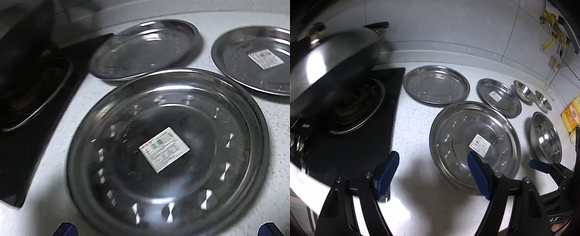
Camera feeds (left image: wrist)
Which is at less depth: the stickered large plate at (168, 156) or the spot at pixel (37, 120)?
stickered large plate at (168, 156)
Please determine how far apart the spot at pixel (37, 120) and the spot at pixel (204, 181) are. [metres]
0.299
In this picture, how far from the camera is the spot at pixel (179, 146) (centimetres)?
20.7
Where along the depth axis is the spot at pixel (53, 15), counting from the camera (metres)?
0.356
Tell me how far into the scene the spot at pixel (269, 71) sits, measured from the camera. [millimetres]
236
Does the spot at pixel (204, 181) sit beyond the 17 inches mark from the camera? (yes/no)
no
